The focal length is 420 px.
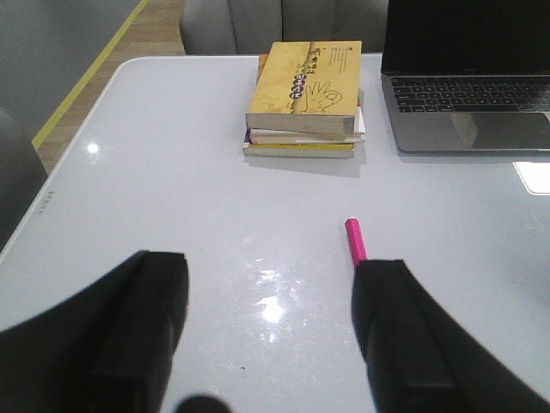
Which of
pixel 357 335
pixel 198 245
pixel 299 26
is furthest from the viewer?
pixel 299 26

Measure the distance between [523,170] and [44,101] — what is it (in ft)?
6.751

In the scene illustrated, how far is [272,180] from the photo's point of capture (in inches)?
21.96

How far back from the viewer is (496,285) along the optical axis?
43.0 centimetres

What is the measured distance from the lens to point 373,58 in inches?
30.92

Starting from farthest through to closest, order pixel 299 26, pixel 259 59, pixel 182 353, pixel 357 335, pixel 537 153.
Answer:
pixel 299 26, pixel 259 59, pixel 537 153, pixel 182 353, pixel 357 335

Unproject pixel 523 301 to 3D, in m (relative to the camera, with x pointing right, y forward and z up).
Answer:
(0.243, 0.417, -0.112)

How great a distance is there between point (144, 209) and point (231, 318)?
0.194 m

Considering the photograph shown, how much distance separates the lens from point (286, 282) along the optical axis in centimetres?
44.3

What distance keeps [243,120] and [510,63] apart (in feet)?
1.482

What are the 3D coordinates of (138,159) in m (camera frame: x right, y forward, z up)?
(-0.194, 0.599, 0.039)

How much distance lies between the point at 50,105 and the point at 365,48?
1.666 metres

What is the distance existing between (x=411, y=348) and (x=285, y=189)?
0.467 m

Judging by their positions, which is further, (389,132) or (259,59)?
(259,59)

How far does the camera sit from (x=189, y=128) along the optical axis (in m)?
0.650

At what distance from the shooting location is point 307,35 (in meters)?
1.061

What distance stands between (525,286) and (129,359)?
45.3cm

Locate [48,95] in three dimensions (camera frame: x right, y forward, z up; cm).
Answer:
(-109.0, 204.0, 43.8)

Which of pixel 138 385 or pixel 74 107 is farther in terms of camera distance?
pixel 74 107

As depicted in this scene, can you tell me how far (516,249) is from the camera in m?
0.461

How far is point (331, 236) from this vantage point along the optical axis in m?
0.485

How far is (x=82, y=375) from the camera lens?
7.3 cm

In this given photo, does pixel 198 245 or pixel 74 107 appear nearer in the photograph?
pixel 198 245
